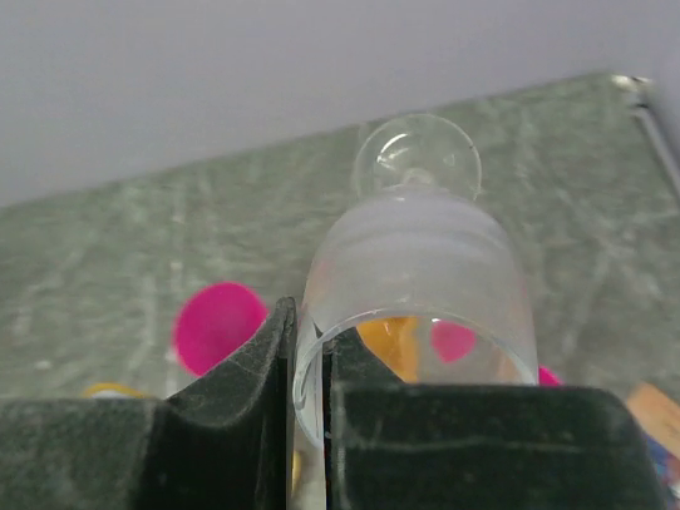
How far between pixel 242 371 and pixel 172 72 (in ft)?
1.833

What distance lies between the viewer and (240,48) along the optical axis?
547 millimetres

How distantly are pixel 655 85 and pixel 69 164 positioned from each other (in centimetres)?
79.6

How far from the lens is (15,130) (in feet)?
2.038

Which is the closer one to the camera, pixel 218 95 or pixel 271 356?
pixel 271 356

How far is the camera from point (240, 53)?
21.74 inches

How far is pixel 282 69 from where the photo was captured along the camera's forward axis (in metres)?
0.581

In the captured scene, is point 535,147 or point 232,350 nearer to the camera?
point 232,350

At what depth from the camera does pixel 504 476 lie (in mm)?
31

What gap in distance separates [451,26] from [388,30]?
0.233 ft

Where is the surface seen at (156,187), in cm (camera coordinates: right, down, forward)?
(-26.6, -9.8, 70.9)

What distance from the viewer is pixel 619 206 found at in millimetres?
558

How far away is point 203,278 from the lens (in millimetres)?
626

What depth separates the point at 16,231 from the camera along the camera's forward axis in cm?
72.7

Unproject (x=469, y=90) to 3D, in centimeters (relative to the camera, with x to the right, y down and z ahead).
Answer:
(17.1, -21.7, 65.0)

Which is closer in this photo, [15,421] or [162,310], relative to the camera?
[15,421]

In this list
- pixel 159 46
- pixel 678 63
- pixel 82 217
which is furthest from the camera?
pixel 82 217

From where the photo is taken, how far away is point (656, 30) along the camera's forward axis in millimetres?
582

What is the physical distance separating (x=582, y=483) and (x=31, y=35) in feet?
2.049

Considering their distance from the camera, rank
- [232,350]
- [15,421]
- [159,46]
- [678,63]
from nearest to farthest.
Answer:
[15,421] < [232,350] < [159,46] < [678,63]

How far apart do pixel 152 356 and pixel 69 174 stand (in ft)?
1.044

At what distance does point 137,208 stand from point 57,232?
129 millimetres

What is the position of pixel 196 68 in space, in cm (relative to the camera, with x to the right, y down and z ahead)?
(-16.6, -21.5, 56.4)
